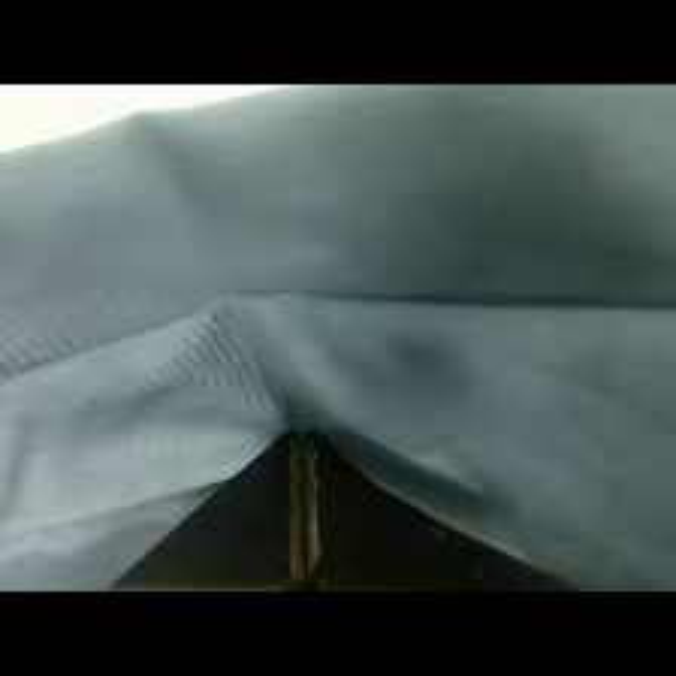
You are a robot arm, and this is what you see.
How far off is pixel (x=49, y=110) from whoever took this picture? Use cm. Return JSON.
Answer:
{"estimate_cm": 15.8}
